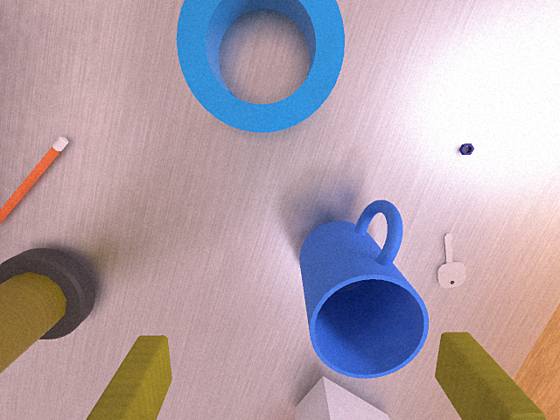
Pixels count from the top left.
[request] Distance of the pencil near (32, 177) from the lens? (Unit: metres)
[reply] 0.285 metres
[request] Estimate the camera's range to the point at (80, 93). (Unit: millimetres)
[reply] 274 millimetres
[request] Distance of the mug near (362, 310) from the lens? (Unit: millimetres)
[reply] 280 millimetres
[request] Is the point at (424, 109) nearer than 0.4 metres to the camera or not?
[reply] yes
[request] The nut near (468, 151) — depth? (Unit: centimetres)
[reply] 28.4 centimetres
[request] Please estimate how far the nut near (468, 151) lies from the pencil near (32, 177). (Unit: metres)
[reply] 0.387 metres
